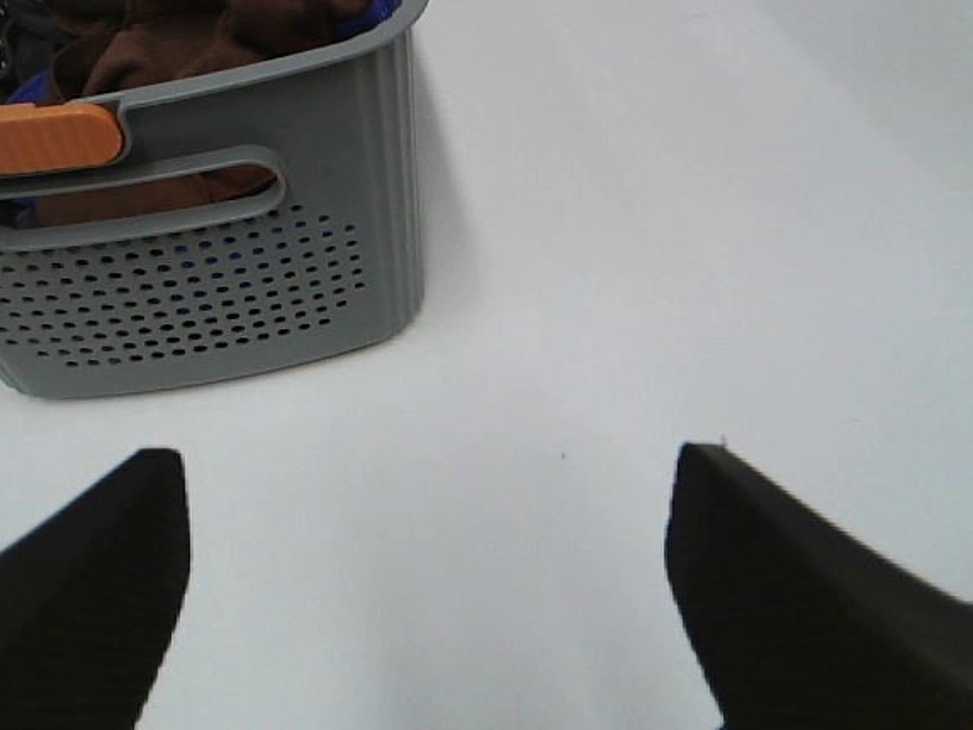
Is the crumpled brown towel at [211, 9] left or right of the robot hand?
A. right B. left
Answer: B. left
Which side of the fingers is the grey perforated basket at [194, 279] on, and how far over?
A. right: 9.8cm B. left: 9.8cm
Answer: B. left: 9.8cm
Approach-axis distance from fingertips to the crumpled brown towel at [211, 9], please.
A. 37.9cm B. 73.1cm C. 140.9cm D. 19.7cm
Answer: A. 37.9cm
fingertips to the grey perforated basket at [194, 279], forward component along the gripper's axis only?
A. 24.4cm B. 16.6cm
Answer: A. 24.4cm
